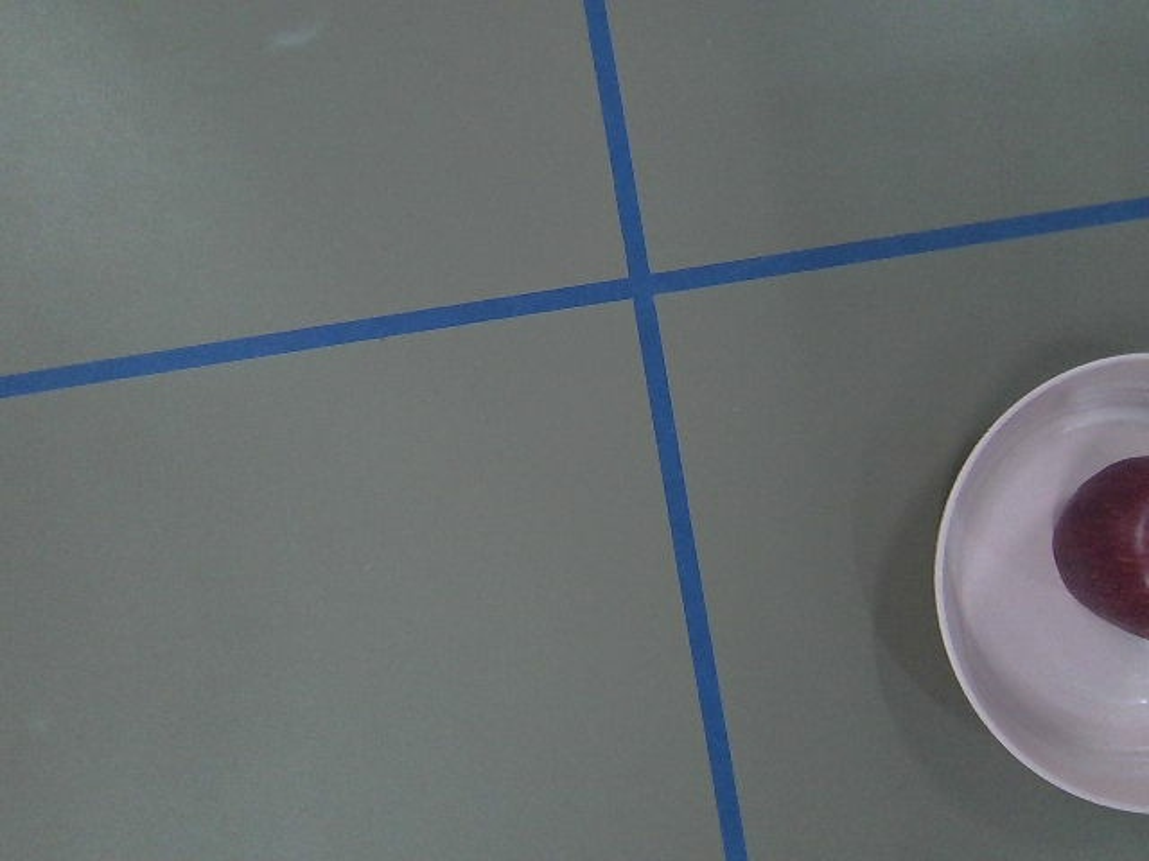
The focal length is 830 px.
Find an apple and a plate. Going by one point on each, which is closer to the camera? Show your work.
Apple: pixel (1113, 562), depth ≈ 33.3 cm
Plate: pixel (1006, 592), depth ≈ 37.9 cm
Depths: 33.3 < 37.9
Answer: apple
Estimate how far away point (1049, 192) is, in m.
0.394
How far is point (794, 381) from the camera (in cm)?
38.9
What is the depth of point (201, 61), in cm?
39.2
